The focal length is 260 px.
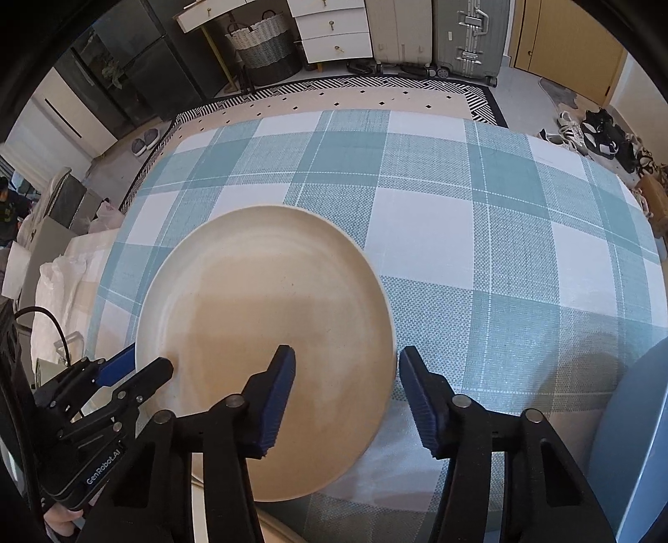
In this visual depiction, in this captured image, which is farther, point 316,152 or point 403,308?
point 316,152

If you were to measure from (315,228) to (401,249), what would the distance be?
0.210 feet

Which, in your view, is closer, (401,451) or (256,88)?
(401,451)

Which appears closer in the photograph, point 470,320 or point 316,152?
point 470,320

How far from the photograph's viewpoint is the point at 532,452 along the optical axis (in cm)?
4.5

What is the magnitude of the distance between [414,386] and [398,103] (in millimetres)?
1250

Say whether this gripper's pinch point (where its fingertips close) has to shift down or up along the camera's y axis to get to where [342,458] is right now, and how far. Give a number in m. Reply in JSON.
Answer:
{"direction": "down", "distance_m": 0.056}

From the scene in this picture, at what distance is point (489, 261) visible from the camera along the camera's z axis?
16.9 centimetres

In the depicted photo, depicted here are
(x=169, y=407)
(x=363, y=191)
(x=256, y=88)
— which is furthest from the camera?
(x=256, y=88)

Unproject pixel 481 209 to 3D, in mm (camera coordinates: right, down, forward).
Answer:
(110, -65, 182)

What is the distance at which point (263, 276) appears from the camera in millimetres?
171

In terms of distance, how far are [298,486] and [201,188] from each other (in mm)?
298

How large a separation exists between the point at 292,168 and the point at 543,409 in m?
0.297

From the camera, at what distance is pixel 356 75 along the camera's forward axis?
42.33 inches

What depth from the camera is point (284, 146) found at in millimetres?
238

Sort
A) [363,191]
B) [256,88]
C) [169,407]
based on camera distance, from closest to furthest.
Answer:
1. [169,407]
2. [363,191]
3. [256,88]

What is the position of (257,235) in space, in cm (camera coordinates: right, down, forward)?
(-6.2, -3.8, 17.0)

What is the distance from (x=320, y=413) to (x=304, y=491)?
0.169ft

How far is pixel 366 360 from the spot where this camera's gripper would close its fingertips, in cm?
1.9

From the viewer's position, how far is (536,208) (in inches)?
6.84

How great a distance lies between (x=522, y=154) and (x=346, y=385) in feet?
0.898

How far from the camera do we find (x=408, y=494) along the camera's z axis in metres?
0.130

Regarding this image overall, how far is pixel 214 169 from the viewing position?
249 mm

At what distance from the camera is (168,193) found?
25.8cm

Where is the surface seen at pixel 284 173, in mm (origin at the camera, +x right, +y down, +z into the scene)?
(-59, -112, 224)

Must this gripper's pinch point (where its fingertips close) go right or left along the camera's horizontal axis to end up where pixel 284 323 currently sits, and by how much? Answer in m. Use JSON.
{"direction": "left", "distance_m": 0.042}

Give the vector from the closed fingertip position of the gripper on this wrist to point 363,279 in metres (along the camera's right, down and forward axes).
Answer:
(0.009, -0.043, 0.023)
